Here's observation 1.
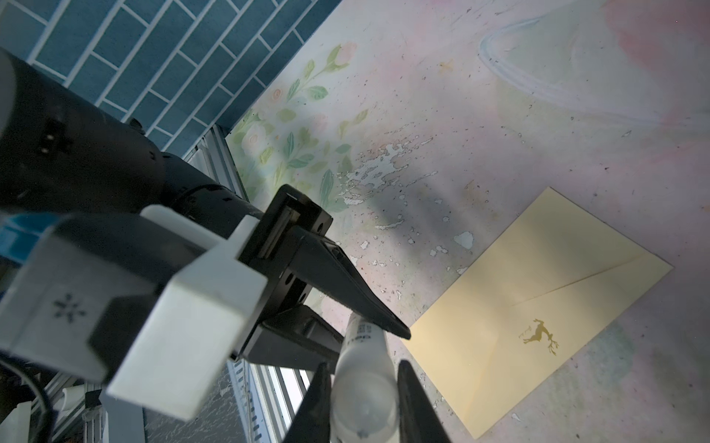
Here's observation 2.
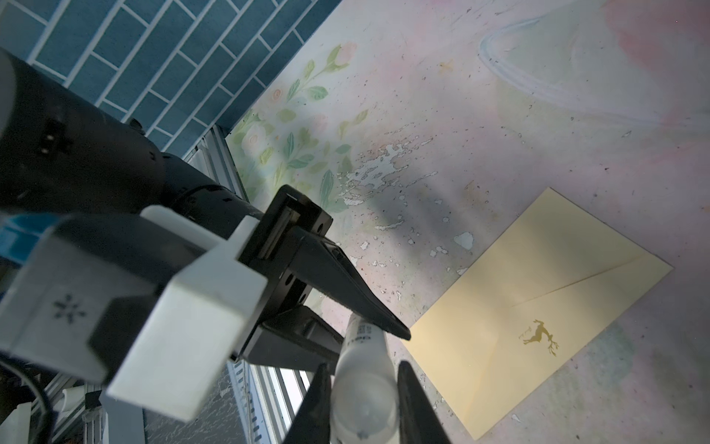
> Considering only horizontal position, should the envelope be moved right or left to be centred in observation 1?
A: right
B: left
B
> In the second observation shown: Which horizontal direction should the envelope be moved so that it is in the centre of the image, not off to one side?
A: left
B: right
A
